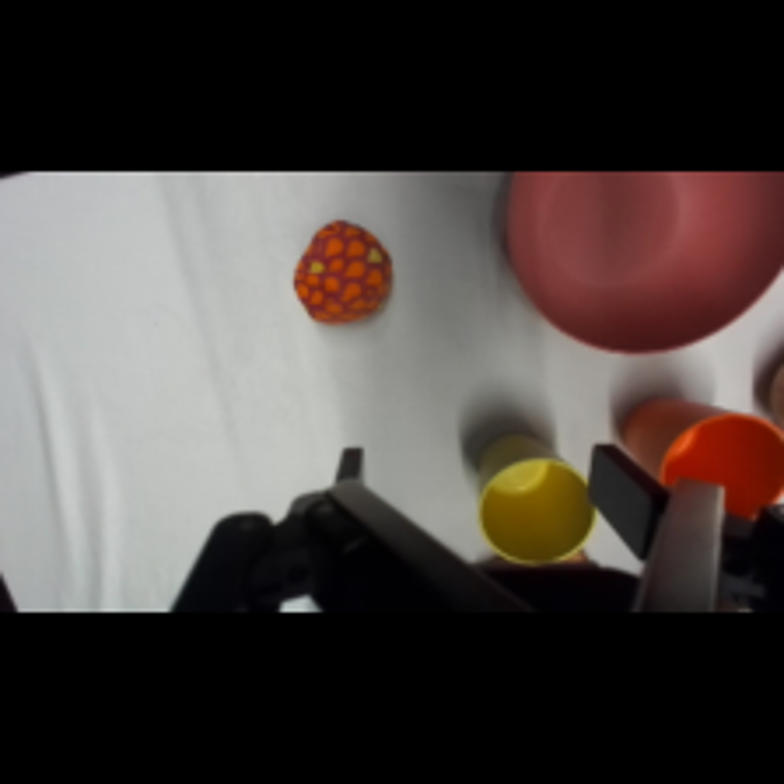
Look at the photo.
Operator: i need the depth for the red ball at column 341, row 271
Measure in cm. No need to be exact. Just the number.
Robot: 29
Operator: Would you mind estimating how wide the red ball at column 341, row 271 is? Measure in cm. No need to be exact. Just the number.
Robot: 6
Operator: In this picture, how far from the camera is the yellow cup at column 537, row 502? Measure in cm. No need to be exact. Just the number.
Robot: 34
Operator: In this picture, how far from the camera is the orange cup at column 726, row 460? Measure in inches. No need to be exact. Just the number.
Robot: 12
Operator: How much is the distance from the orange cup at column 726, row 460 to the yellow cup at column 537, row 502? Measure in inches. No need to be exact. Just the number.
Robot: 5
